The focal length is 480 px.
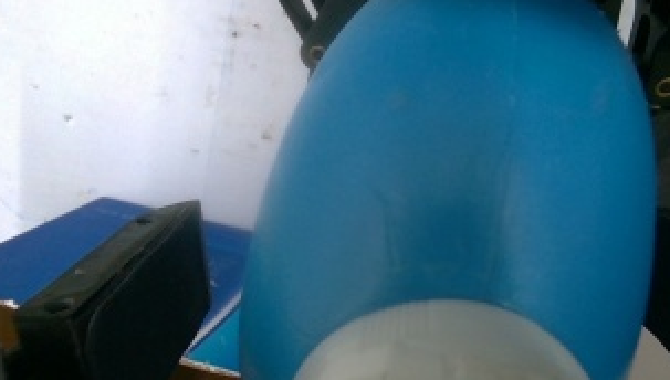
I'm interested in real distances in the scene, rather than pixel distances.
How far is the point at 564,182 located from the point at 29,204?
1.509ft

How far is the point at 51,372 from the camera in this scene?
7.4cm

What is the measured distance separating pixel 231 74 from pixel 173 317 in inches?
11.19

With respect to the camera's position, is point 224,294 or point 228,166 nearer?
point 224,294

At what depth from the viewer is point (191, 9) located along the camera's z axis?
350mm

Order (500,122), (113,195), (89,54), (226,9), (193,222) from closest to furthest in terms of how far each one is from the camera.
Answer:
(500,122), (193,222), (226,9), (89,54), (113,195)

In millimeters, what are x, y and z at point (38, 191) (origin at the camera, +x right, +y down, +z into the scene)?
(-241, 1, 409)

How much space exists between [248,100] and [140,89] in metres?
0.083

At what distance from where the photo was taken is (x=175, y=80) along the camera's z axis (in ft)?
1.203

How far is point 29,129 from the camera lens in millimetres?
394

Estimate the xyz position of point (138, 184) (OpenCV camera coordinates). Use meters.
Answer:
(-0.156, -0.004, 0.396)

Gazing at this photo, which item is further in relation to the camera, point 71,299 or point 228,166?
point 228,166

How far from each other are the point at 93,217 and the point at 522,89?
0.372 meters

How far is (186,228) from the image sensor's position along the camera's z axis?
0.356ft

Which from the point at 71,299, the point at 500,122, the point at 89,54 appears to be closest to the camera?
the point at 500,122

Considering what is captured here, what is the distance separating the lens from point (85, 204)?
0.382m

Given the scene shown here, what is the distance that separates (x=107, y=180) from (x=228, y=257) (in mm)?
133

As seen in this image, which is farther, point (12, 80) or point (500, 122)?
point (12, 80)

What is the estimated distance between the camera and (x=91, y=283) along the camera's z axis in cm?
8.2

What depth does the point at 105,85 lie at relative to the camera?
14.75 inches

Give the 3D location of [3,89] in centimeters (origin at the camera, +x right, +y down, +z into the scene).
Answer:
(-25.3, -7.7, 38.7)

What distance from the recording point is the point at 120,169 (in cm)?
39.4

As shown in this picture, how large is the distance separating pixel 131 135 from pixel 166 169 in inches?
1.43
